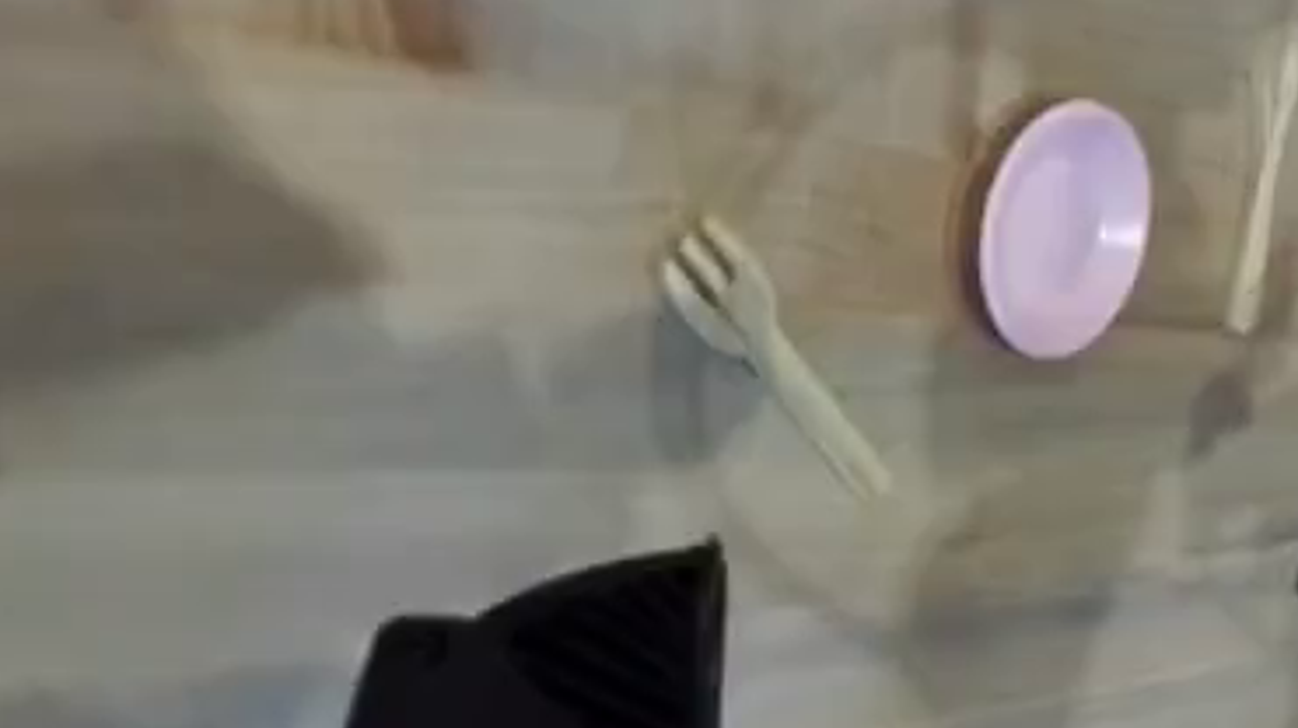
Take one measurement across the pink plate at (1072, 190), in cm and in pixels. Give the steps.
True span ≈ 7.9 cm
Edges: (1028, 356), (1099, 107)
Span in the image = √((1099 - 1028)² + (356 - 107)²) = 259 px
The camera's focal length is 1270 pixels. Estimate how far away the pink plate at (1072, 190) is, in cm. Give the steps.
Depth = focal length × true span / span in the image = 1270 × 7.9 / 259 = 38.7 cm
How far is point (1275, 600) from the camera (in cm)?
57.3
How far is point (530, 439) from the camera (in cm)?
31.2
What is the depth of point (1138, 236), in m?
0.420
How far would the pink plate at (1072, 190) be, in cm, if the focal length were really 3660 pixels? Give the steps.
Depth = focal length × true span / span in the image = 3660 × 7.9 / 259 = 111.6 cm
